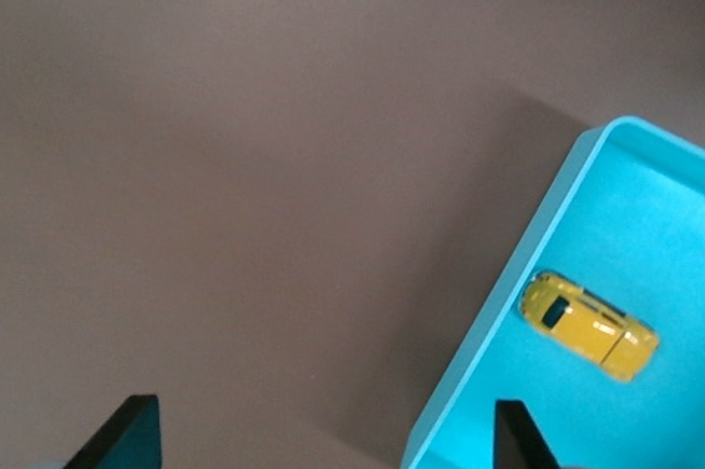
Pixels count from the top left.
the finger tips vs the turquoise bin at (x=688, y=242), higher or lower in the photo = lower
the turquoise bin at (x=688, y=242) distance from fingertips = 373 millimetres
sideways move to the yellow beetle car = right: 153 millimetres
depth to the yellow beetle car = 422 millimetres
